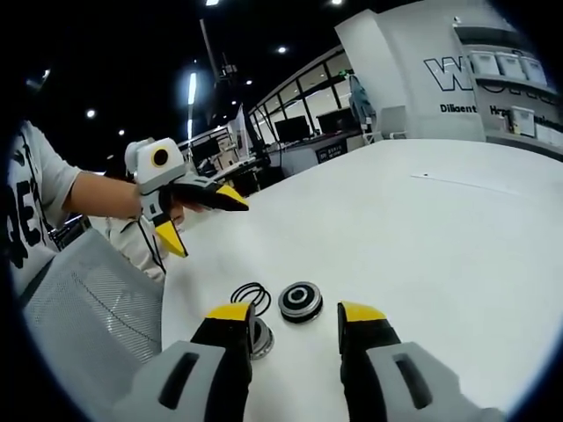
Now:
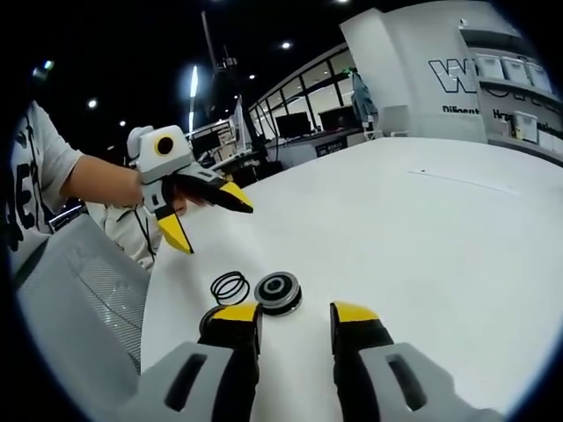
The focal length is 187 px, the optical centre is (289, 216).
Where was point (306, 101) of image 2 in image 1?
[304, 105]
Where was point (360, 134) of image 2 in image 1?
[359, 137]
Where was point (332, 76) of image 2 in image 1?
[328, 79]
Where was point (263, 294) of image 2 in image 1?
[287, 304]
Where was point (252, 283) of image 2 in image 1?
[273, 293]
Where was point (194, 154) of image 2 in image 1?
[194, 161]
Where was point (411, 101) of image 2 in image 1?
[408, 101]
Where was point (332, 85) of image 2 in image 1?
[329, 88]
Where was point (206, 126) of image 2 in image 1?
[204, 133]
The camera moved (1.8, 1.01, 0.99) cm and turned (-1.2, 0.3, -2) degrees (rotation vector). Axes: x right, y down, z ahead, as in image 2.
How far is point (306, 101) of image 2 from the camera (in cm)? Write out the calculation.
In image 1: (304, 105)
Lens distortion: too large to triangulate
Estimated depth: about 375.9 cm
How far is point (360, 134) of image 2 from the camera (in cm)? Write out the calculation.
In image 1: (359, 137)
Lens distortion: too large to triangulate
Estimated depth: about 218.9 cm
